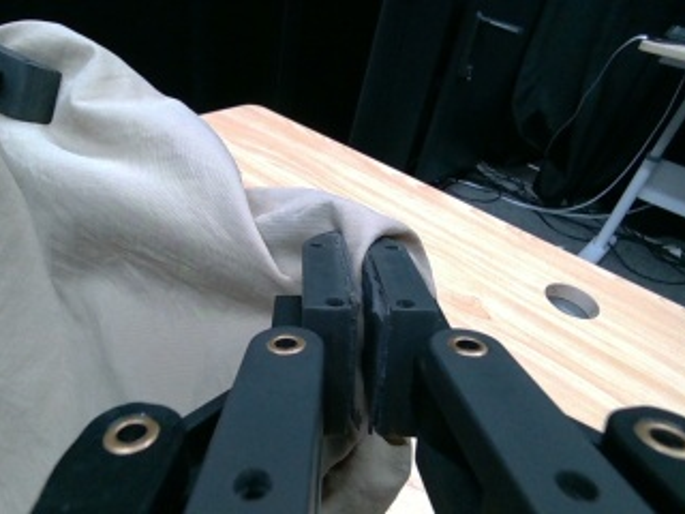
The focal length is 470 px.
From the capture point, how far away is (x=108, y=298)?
14.1 cm

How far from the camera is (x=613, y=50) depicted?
1.65 metres

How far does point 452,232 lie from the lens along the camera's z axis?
0.53m

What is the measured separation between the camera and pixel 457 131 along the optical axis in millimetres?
1832

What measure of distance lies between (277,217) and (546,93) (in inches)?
79.61

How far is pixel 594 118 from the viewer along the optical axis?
1761 mm

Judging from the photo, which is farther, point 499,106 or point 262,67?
point 499,106

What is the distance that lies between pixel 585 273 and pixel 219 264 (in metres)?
0.48

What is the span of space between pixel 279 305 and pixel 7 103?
15.1cm

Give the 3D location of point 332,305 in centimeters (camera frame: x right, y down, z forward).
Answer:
(-0.2, 0.8, 8.2)

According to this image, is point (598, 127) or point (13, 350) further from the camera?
point (598, 127)

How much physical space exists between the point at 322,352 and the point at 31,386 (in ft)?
0.46

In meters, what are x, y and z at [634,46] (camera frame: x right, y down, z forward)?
(0.959, -0.695, 1.588)

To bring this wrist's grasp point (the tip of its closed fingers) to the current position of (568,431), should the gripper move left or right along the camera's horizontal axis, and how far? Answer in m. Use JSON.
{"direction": "right", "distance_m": 0.025}

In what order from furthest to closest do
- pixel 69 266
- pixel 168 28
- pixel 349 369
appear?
pixel 168 28 → pixel 69 266 → pixel 349 369

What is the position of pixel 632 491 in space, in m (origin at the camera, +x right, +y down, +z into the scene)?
(0.028, 0.023, 0.047)

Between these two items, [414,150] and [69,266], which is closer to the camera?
[69,266]

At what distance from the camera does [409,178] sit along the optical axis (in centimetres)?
62.0

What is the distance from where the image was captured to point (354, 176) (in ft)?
1.96

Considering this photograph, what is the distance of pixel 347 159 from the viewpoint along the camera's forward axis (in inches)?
25.15

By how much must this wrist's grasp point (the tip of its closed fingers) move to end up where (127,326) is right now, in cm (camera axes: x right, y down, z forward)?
(-6.6, 1.4, 2.3)

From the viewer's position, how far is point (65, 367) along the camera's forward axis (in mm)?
153

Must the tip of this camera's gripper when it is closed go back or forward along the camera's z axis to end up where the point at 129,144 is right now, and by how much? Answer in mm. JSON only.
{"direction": "forward", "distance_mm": 31}

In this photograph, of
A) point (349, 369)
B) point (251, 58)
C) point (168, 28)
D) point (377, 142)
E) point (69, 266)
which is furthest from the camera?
point (377, 142)

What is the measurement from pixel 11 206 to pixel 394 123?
1.57 metres

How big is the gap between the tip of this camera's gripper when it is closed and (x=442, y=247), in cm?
39.9

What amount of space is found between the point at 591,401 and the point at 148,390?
0.34 m
